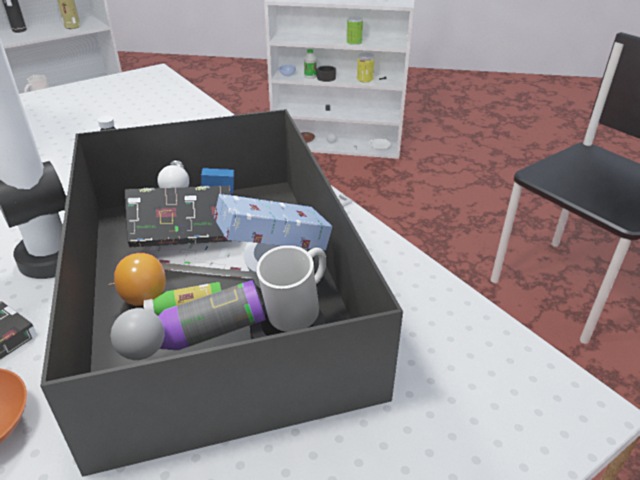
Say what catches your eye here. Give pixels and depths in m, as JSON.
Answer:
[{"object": "block", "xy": [218, 178], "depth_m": 1.017}, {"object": "bottle", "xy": [211, 316], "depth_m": 0.761}]

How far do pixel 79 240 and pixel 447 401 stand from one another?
0.603 m

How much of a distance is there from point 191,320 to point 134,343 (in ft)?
0.281

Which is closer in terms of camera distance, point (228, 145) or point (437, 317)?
point (437, 317)

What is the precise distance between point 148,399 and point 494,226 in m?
2.027

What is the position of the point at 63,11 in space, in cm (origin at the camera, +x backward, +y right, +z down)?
(-213.5, -97.9, -87.2)

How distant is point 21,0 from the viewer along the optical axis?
84.99 inches

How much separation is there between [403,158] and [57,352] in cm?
242.6

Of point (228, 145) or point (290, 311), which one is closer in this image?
point (290, 311)

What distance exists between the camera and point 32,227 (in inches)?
36.29

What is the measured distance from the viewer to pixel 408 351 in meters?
0.833

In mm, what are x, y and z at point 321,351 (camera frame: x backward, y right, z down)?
(-661, 2, 132)

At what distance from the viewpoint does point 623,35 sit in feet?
5.884

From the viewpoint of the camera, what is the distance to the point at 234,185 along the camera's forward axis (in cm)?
118.4

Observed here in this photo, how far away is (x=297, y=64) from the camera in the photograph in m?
2.835

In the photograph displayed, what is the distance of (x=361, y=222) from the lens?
110.0cm

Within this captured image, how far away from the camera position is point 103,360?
81.4 centimetres
